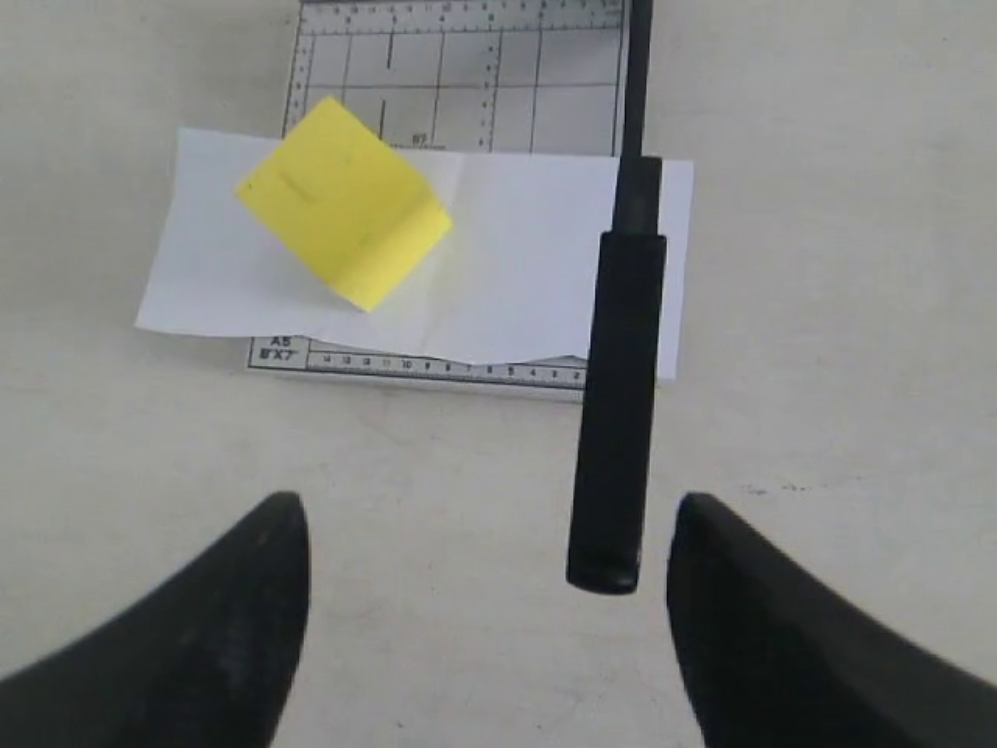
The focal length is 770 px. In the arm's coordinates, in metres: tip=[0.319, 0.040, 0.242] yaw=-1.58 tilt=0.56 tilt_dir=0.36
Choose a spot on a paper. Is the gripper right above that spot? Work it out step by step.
Paper: at (359, 214)
Spot straight below the gripper: (600, 499)
Gap right in the picture ~ -0.093 m
Gap up in the picture ~ 0.118 m
Picture right, in the arm's axes = (cos(yaw), sin(yaw)) = (cos(-1.58), sin(-1.58)) = (-0.009, -1.000)
Picture up, in the arm's axes = (-sin(yaw), cos(yaw)) = (1.000, -0.009)
Move = gap right * picture right + gap up * picture up = -0.093 * (-0.009, -1.000) + 0.118 * (1.000, -0.009) = (0.119, 0.092) m
Target = tip + move = (0.319, 0.040) + (0.119, 0.092) = (0.438, 0.132) m
Length of the move = sqrt(0.119**2 + 0.092**2) = 0.150 m
Lined up (within 0.02 m)? 0.150 >= 0.02, so no
